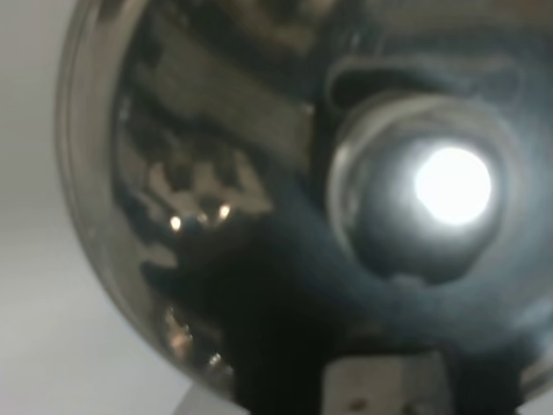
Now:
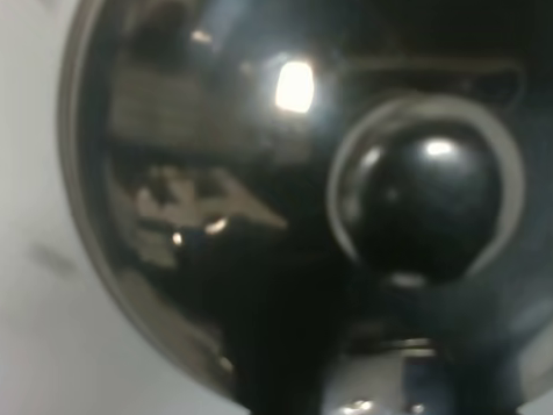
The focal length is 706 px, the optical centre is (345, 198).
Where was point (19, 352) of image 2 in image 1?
out of view
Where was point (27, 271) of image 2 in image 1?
out of view
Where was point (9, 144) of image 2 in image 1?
out of view
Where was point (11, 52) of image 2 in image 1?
out of view
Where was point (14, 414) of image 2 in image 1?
out of view
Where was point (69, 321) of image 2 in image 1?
out of view
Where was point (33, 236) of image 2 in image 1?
out of view
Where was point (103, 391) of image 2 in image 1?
out of view
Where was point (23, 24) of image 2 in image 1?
out of view
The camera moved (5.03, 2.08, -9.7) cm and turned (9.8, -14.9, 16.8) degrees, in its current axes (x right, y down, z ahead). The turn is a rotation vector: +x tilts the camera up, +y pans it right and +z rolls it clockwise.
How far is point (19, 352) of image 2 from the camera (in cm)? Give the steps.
Same point in image 1: out of view, so can't triangulate
Depth ≈ 27.2 cm
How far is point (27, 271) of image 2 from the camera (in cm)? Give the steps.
Same point in image 1: out of view, so can't triangulate
Depth ≈ 26.5 cm
